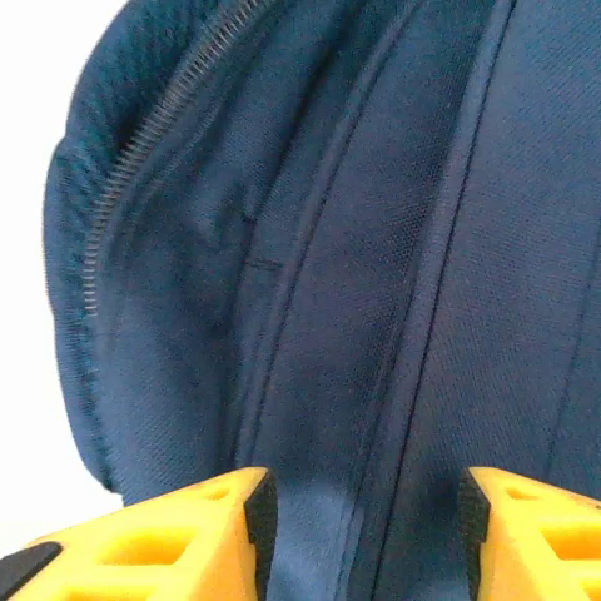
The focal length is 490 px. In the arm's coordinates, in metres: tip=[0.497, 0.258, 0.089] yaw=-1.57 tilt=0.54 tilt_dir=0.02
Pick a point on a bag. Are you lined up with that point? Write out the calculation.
Bag: at (374, 247)
Going straight down, the gripper lands at: (369, 484)
Offset right in the image ≈ 0.002 m
Offset up in the image ≈ 0.050 m
Image right, in the arm's axes = (cos(yaw), sin(yaw)) = (cos(-1.57), sin(-1.57)) = (0.001, -1.000)
Image up, in the arm's axes = (-sin(yaw), cos(yaw)) = (1.000, 0.001)
Move = offset right · image right + offset up · image up = 0.002 · (0.001, -1.000) + 0.050 · (1.000, 0.001) = (0.050, -0.002) m
Target = tip + move = (0.497, 0.258) + (0.050, -0.002) = (0.547, 0.256) m
Distance to move = √(0.050² + (-0.002)²) = 0.050 m
Lined up (within 0.02 m)? 0.050 ≥ 0.02, so no
